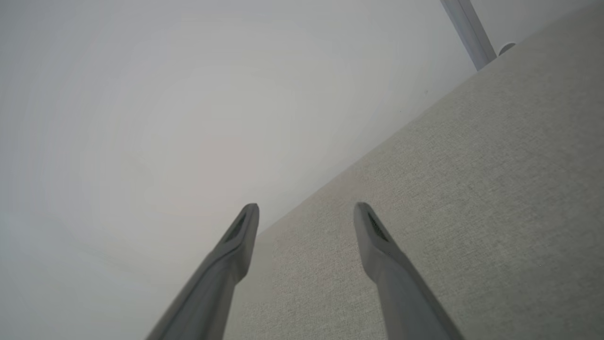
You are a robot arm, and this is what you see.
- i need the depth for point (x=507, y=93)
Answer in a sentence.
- From the lens, point (x=507, y=93) is about 0.275 m away.
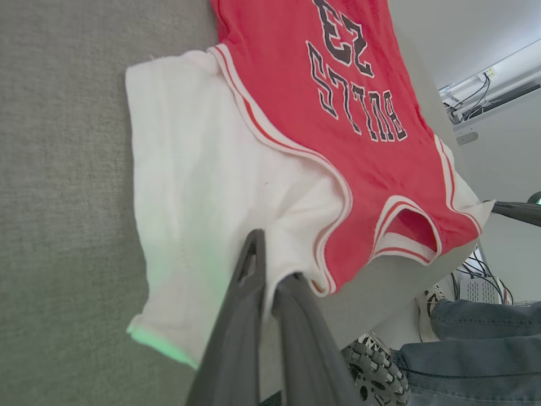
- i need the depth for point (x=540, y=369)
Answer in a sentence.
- From the lens, point (x=540, y=369) is about 0.411 m away.
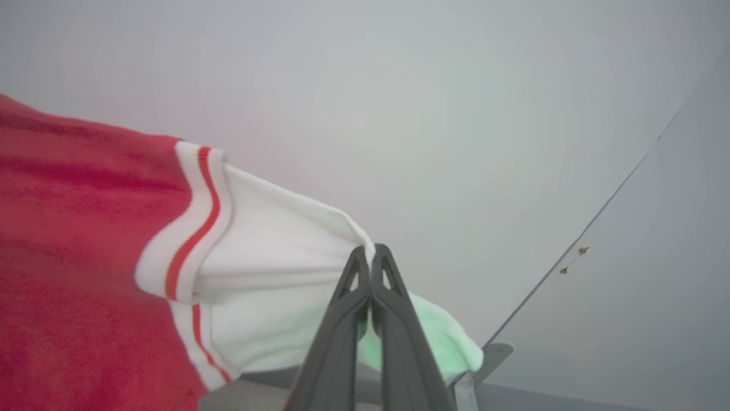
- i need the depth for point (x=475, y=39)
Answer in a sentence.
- From the lens, point (x=475, y=39) is about 0.199 m away.
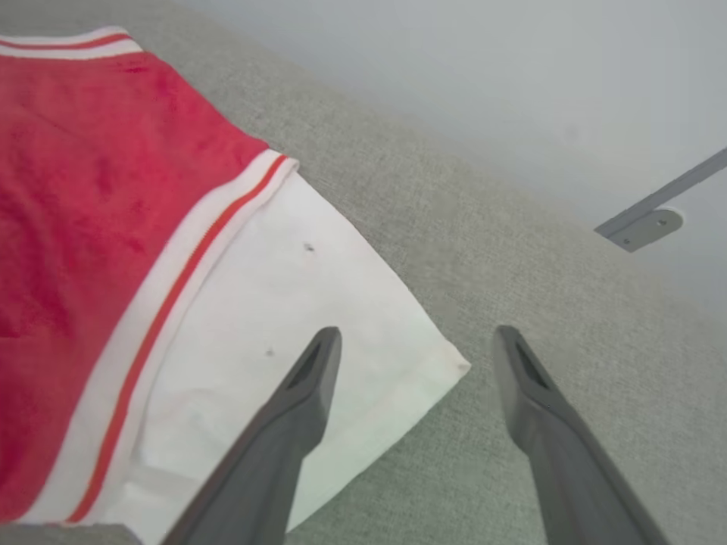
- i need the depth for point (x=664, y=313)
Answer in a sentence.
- From the lens, point (x=664, y=313) is about 0.206 m away.
